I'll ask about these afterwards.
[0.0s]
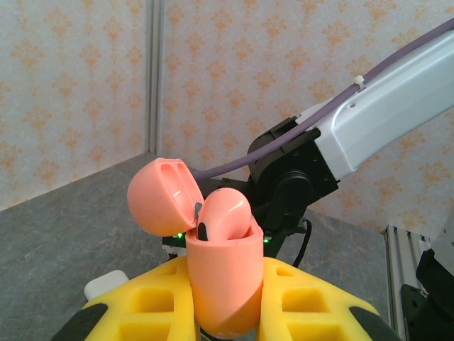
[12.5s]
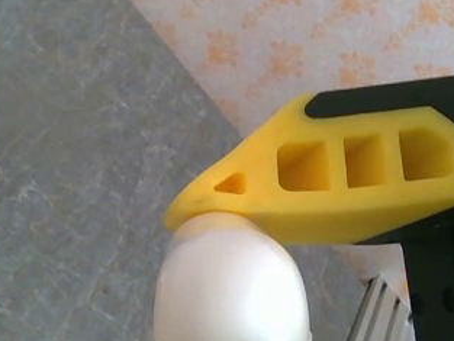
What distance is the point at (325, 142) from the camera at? 0.115m
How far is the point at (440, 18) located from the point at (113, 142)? 0.408m
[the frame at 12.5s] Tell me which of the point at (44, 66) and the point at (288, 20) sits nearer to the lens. The point at (44, 66)
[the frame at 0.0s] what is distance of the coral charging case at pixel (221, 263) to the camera 0.067m
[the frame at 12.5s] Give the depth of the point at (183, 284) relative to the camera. 0.097m
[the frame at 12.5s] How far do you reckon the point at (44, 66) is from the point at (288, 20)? 0.329m
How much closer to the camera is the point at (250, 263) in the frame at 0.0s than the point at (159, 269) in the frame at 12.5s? 0.447m
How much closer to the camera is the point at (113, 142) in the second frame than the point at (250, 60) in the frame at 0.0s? 0.132m
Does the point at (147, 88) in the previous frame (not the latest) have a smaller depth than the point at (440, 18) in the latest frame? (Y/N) N
